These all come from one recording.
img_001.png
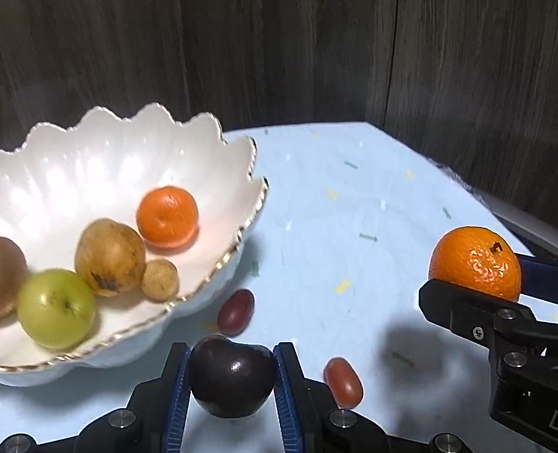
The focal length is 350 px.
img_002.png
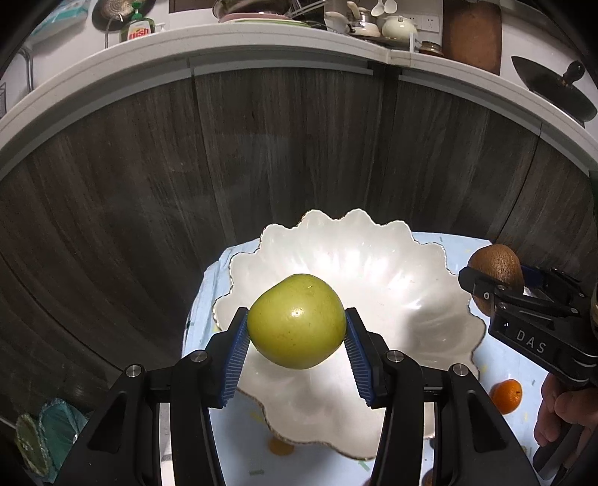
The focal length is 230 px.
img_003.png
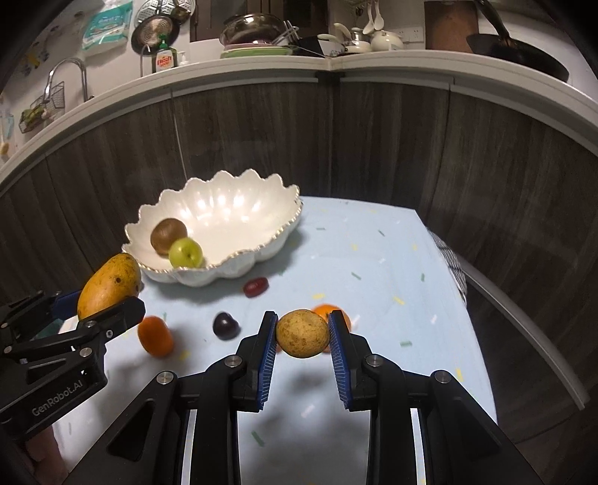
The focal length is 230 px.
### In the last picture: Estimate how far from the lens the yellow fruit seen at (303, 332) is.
about 10.1 cm

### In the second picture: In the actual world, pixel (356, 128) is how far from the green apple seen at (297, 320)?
about 50.8 cm

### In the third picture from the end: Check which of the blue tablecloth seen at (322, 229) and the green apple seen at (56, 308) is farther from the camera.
the blue tablecloth

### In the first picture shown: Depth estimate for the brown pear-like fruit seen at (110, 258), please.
about 18.0 cm

